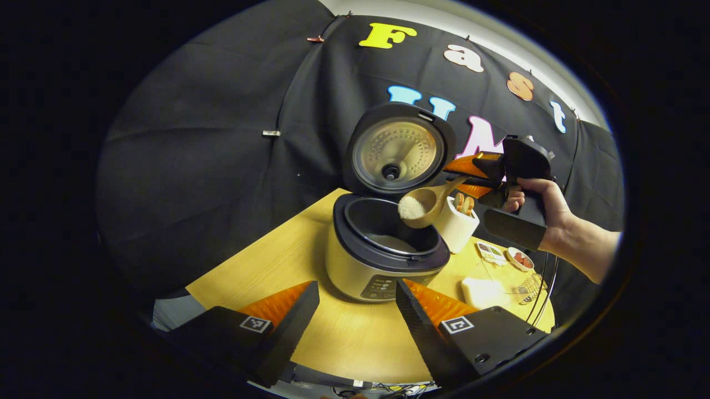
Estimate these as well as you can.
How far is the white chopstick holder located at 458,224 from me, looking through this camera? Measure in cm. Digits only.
51.8

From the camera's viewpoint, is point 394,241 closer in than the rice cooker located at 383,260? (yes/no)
No.

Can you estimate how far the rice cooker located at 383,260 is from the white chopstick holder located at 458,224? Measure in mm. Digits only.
414

